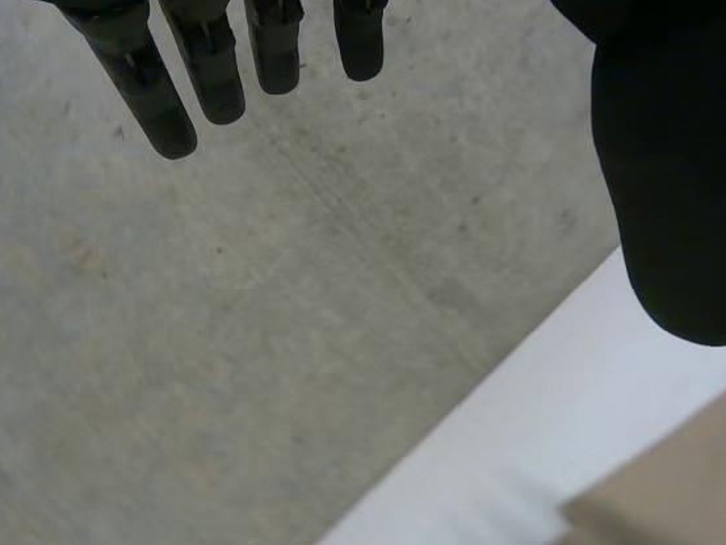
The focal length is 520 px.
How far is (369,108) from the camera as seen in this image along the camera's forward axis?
619 mm

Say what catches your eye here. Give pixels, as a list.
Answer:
- shorts (701, 490)

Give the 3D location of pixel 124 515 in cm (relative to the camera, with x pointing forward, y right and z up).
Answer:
(54.7, -25.2, -25.7)

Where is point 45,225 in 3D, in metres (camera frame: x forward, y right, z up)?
(0.555, -0.339, 0.051)

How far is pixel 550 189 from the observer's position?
25.42 inches

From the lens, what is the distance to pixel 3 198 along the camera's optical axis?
550mm

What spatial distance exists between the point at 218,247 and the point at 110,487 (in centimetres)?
27.9

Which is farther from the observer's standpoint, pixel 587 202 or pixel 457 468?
pixel 587 202

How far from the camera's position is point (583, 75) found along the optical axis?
667 millimetres

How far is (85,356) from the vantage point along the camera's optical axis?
55.2 cm

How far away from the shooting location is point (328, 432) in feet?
1.910

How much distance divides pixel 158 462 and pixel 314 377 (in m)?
0.188

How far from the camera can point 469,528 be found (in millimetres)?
407

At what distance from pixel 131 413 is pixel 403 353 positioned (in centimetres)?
30.4

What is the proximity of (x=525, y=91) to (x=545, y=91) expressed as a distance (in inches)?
1.08

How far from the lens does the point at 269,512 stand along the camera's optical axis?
566 millimetres
